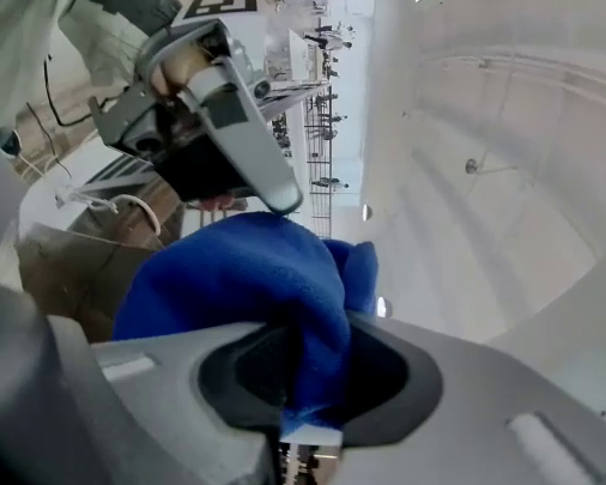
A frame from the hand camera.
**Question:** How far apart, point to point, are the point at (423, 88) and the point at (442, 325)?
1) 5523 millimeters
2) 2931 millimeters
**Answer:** 1)

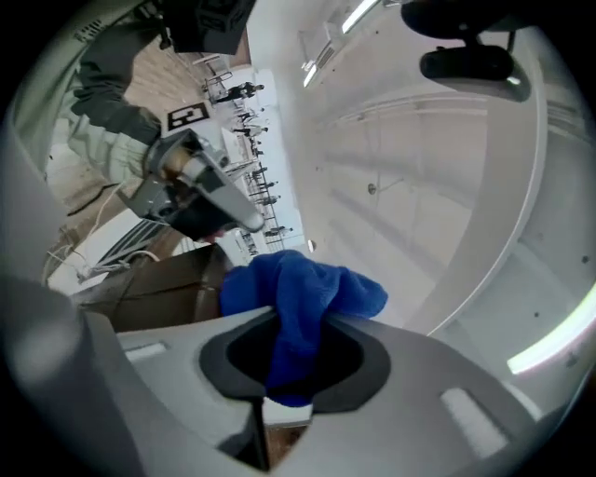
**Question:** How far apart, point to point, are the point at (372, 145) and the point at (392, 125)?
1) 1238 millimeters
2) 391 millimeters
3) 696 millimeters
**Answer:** 3)

